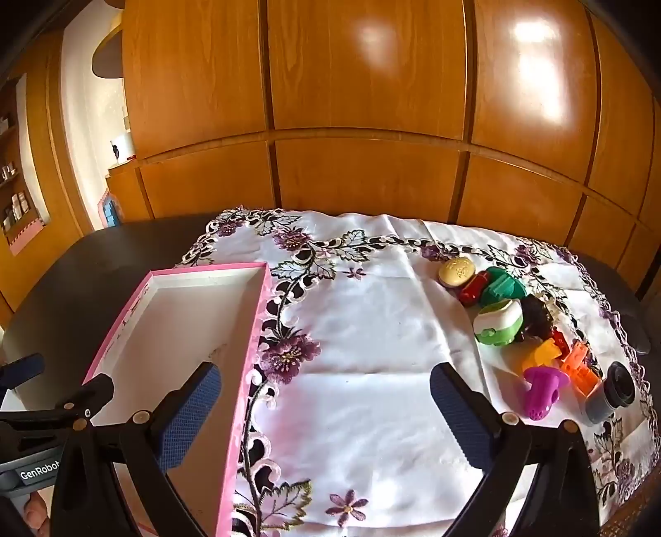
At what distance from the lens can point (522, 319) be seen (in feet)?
0.723

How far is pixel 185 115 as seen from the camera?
1.284ft

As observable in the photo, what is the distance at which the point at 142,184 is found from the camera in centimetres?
51.2

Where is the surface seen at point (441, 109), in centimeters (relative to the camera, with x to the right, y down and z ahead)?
(21.5, -33.1, 34.6)

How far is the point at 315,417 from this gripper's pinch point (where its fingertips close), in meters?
0.092

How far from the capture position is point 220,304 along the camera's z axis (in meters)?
0.289

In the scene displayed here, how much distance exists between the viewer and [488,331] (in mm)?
220

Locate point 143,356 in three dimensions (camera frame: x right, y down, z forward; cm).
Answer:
(-20.7, 7.7, 22.8)

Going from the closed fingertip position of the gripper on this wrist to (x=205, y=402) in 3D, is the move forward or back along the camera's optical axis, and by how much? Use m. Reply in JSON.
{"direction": "back", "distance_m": 0.042}

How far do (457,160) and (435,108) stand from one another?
11.3 cm

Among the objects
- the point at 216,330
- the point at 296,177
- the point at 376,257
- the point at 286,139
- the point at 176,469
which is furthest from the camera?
the point at 296,177

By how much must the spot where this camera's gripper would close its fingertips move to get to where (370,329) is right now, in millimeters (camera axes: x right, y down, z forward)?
(46, 6, 130)

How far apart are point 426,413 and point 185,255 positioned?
41.2 centimetres

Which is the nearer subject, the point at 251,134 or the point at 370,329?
the point at 370,329

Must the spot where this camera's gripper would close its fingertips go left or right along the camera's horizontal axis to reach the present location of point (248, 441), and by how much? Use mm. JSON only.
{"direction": "left", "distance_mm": 64}

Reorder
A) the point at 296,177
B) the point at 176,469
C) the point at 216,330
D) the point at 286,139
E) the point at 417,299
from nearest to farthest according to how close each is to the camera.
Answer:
the point at 176,469
the point at 216,330
the point at 417,299
the point at 286,139
the point at 296,177

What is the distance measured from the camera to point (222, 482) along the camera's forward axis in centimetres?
12.1

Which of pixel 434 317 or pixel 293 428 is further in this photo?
pixel 434 317

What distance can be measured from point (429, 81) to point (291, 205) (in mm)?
389

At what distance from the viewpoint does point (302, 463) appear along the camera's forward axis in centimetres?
15.9

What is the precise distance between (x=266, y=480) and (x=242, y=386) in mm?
78

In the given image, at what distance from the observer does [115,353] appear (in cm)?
22.1

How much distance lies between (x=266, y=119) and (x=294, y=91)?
0.265 ft

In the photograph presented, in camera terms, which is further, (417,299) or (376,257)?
(376,257)

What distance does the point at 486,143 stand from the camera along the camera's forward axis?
367mm

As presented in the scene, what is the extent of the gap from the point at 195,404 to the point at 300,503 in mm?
126

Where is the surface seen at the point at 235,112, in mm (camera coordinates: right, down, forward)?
(-178, -351, 394)
